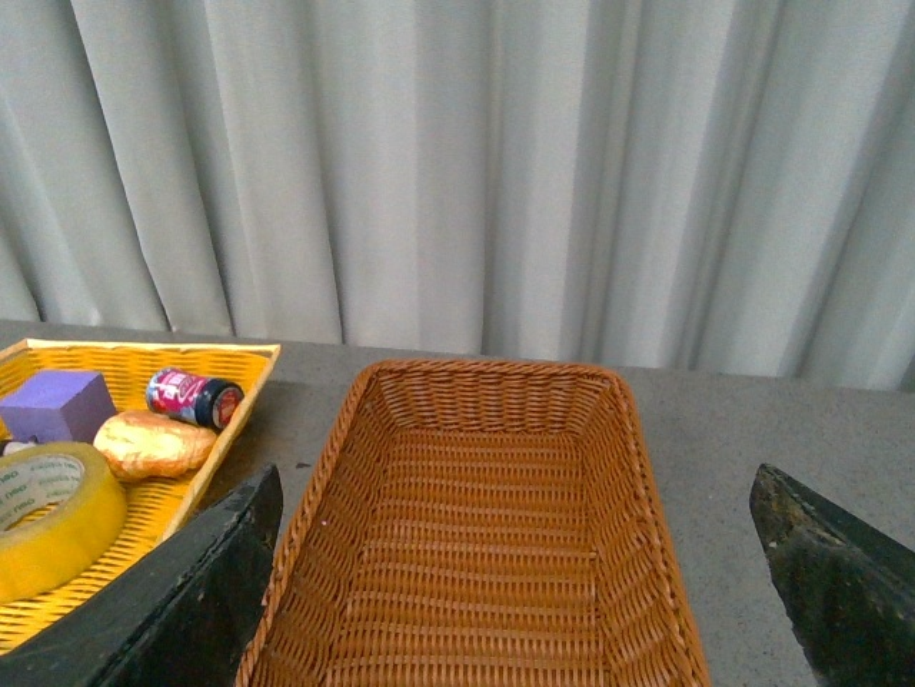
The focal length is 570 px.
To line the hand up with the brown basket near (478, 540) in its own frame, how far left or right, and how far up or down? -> Right 6 millimetres and down 265 millimetres.
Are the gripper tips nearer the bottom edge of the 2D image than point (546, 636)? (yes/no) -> No.
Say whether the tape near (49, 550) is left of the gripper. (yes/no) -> Yes.
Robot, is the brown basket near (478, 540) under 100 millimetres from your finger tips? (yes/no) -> No.
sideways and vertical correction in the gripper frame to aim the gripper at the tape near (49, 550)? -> Left 289 millimetres and down 242 millimetres.
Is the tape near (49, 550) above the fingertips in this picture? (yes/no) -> No.
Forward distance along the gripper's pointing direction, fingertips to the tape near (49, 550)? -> 189 millimetres.
